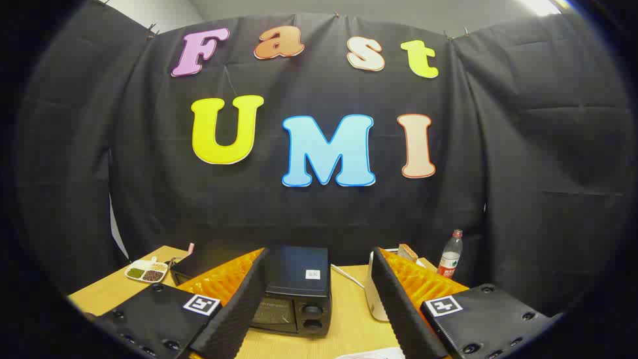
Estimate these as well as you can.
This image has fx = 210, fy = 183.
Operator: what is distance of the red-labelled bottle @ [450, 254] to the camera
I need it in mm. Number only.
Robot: 507
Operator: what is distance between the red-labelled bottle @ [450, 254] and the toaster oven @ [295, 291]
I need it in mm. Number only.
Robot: 474
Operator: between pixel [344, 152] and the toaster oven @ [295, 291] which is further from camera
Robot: pixel [344, 152]
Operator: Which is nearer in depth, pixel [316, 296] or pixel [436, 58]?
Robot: pixel [316, 296]
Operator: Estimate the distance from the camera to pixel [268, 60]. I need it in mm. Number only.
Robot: 750
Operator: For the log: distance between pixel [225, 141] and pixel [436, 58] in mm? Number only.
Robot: 1096
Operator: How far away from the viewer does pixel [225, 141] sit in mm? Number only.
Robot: 751
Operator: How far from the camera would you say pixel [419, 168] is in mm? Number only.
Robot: 784
